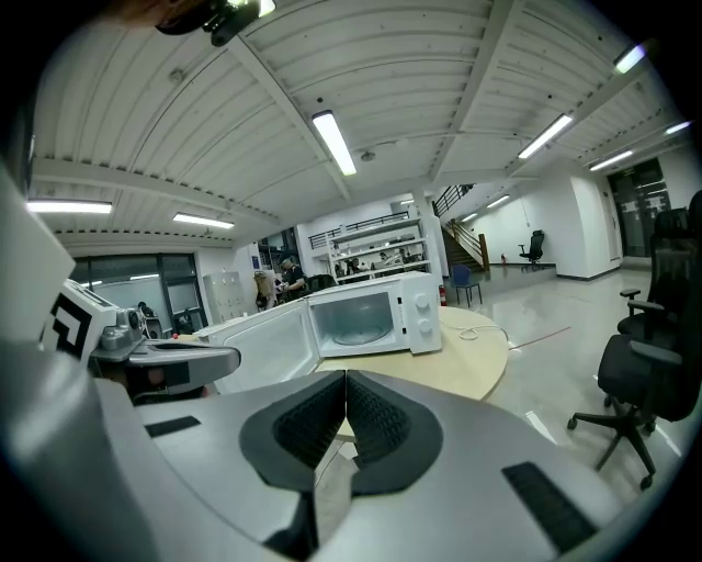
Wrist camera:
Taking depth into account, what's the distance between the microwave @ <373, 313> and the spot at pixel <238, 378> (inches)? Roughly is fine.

25 inches

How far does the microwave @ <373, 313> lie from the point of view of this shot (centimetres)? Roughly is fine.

81 centimetres

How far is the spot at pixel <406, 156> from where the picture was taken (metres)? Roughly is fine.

2.41 metres

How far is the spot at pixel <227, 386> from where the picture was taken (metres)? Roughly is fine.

0.26 metres

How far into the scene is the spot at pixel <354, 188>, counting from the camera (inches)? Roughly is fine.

131 inches

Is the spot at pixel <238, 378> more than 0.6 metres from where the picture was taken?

no

